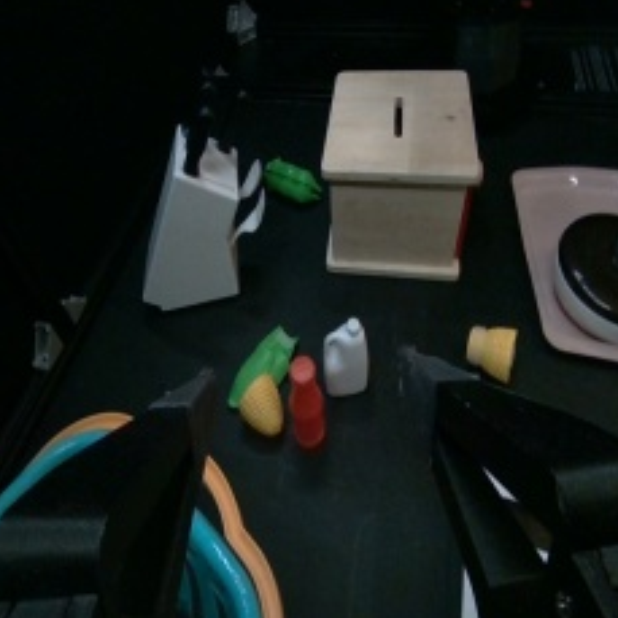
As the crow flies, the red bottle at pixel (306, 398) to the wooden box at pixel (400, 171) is 17.4 centimeters.
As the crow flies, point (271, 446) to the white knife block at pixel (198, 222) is 15.9 centimeters.
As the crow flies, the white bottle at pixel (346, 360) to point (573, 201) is 32.8 centimeters.
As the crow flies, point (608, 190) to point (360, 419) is 37.0 centimeters.
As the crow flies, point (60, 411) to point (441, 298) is 36.3 centimeters.
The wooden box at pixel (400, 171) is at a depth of 37.3 centimeters.
